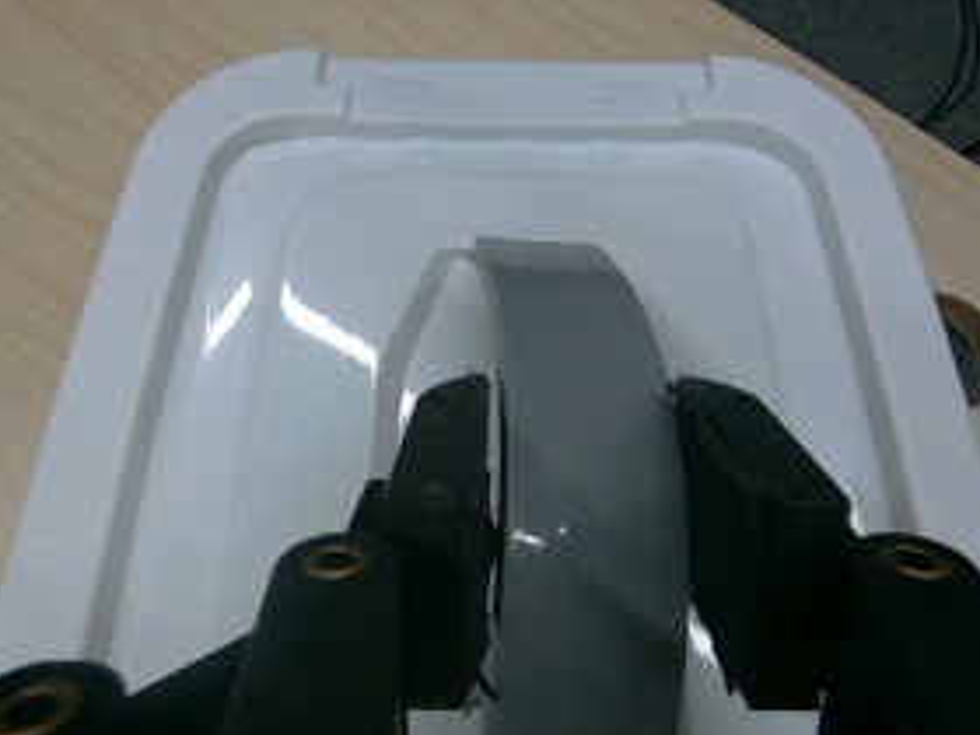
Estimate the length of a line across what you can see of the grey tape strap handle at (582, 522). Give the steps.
Physical span: about 2.2 cm
Edges: (507, 523), (685, 522)
Apparent span = sqrt((685 - 507)^2 + (523 - 522)^2) = 178 px
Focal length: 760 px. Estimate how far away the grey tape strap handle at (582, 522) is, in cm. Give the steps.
Depth = focal length * physical span / apparent span = 760 * 2.2 / 178 = 9.4 cm
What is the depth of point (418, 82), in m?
0.191
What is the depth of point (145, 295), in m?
0.168
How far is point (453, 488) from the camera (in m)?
0.077
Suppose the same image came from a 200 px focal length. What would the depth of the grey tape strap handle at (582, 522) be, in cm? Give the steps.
Depth = focal length * physical span / apparent span = 200 * 2.2 / 178 = 2.5 cm
